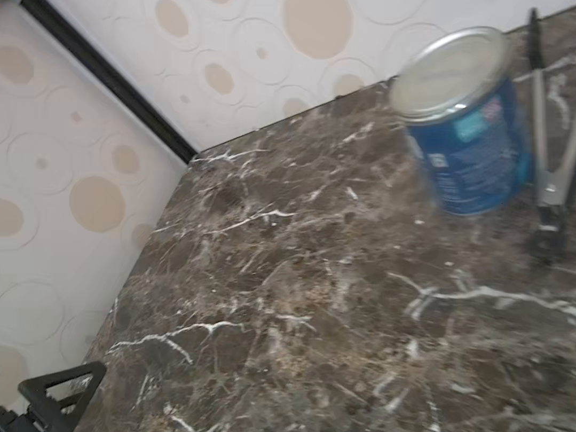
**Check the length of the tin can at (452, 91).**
5.2 in

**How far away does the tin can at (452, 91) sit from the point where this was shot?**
9.9 in

